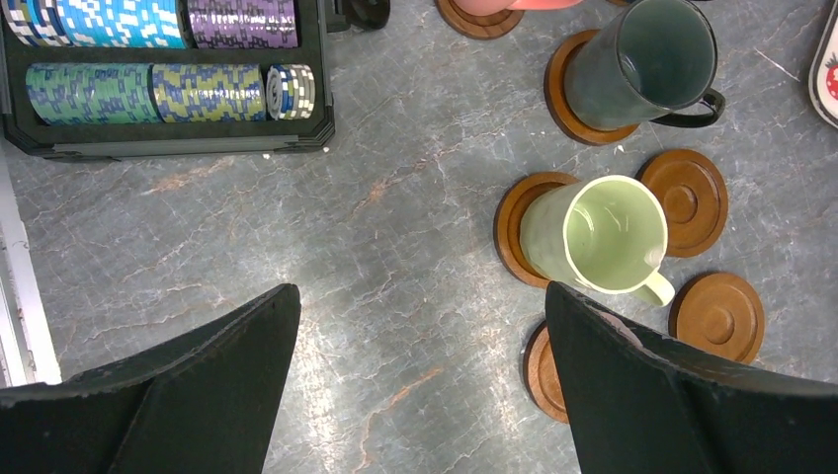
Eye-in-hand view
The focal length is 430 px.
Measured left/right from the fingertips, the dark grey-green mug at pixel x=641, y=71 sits 20.7 cm right.
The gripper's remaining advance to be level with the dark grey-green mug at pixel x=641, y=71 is 29.2 cm.
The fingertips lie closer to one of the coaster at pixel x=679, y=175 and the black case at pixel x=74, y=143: the black case.
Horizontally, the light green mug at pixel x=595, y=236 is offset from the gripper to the right.
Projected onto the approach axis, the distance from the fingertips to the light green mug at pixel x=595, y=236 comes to 16.8 cm.
